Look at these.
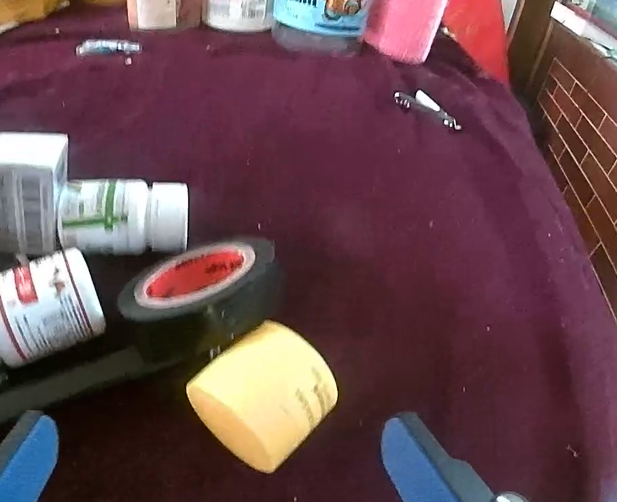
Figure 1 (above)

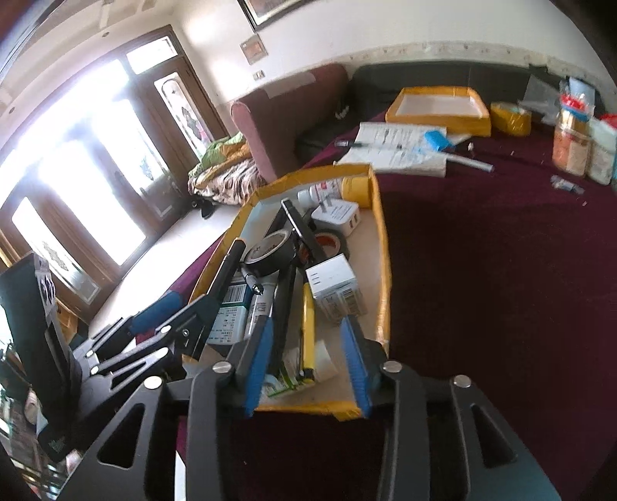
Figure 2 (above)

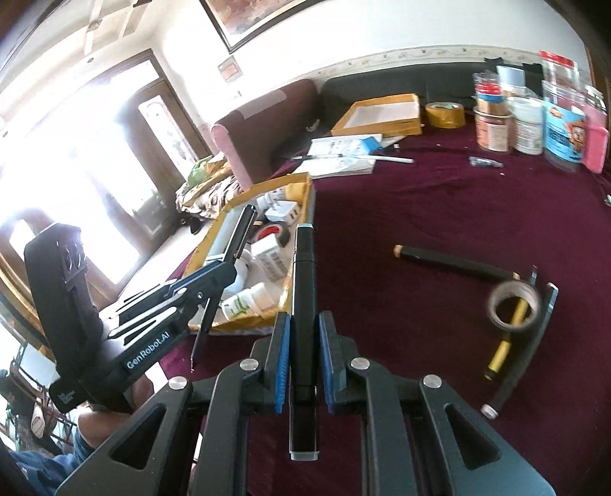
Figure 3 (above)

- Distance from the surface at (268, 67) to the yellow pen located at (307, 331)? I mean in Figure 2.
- 2.580 metres
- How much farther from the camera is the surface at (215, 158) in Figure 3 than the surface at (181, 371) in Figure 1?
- 2.210 metres
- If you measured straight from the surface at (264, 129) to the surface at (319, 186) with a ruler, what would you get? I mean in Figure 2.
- 1.116 metres
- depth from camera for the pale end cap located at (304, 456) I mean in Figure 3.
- 0.078 metres
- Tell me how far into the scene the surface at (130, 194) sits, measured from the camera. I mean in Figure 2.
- 2.165 metres
